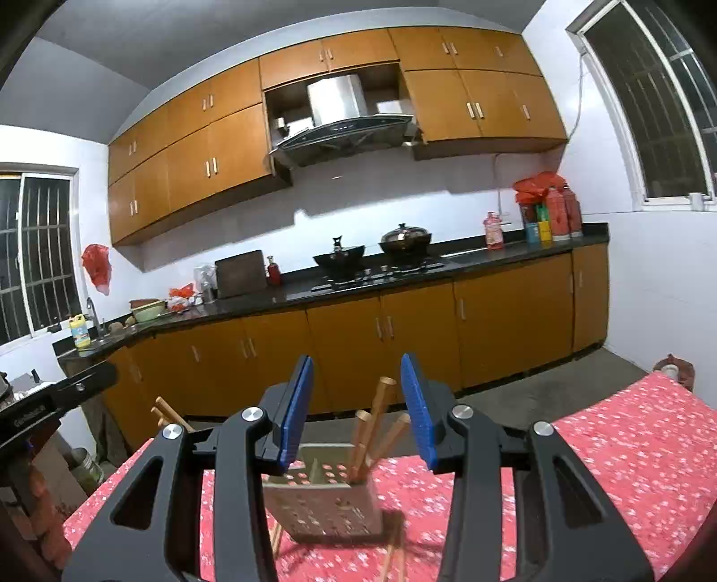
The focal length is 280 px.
From the lens, the black counter at (x=470, y=262) is about 138cm away.
Seen from the camera, the perforated metal utensil holder at (x=323, y=506) lies at a depth of 22cm.
From the lens, the spot at pixel (x=174, y=91) is about 140cm away.
